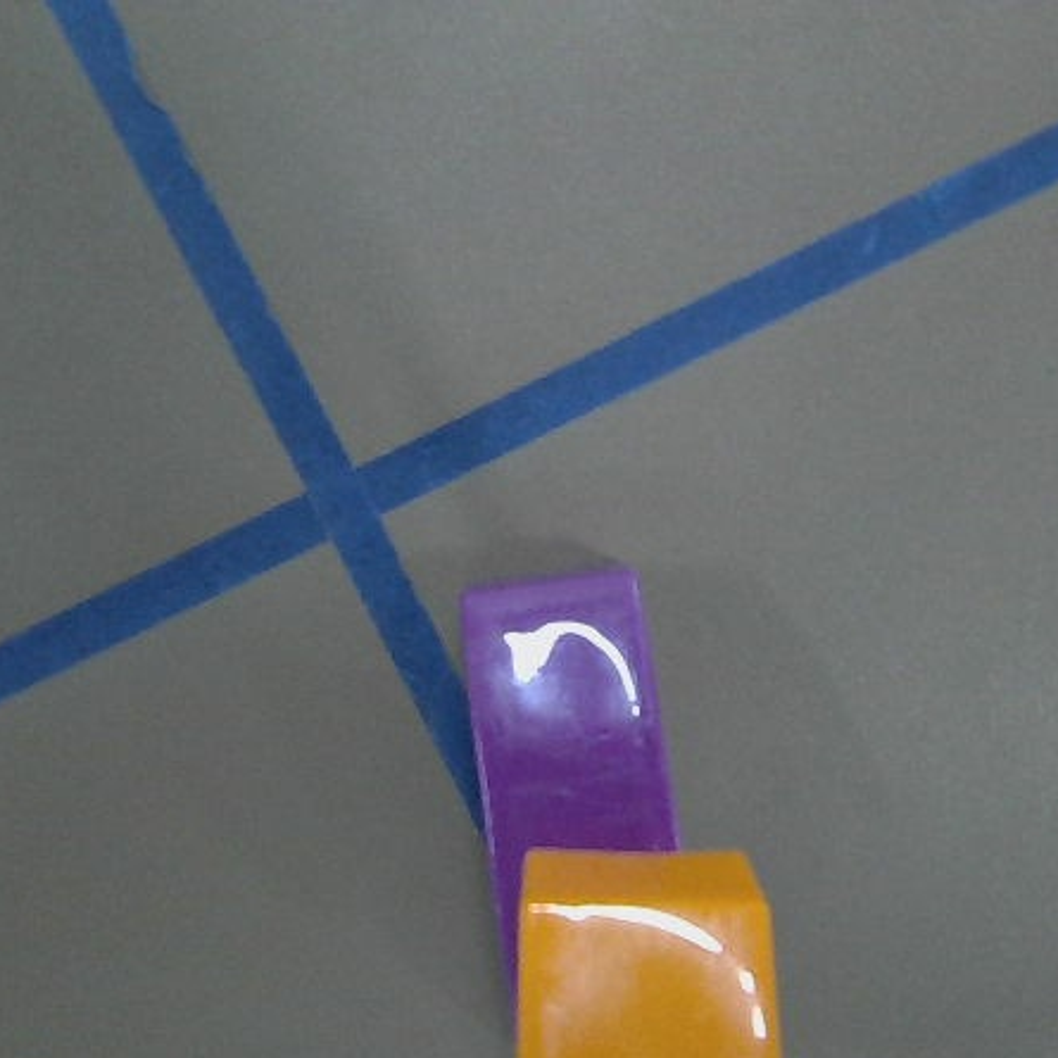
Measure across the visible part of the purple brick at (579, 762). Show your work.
Real size ≈ 3.2 cm
Endpoints: (480, 777), (666, 750)
Size in the image = √((666 - 480)² + (777 - 750)²) = 188 px
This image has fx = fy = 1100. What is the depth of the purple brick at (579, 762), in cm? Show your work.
Distance from the camera = focal length × real size / size in the image = 1100 × 3.2 / 188 = 18.7 cm
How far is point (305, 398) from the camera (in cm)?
20.7
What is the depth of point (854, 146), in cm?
20.6
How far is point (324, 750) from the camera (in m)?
0.212
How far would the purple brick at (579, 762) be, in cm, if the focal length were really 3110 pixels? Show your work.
Distance from the camera = focal length × real size / size in the image = 3110 × 3.2 / 188 = 52.9 cm
